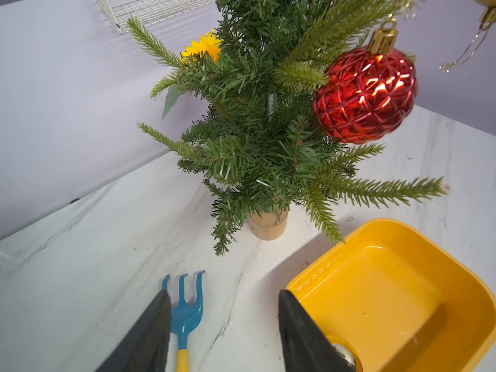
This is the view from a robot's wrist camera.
the red lattice ornament @ (366, 95) left/right of gripper	right
axial distance tip to the red lattice ornament @ (366, 95)	0.069 metres
the red lattice ornament @ (366, 95) offset above or below gripper aim (wrist camera)	0.076 metres up
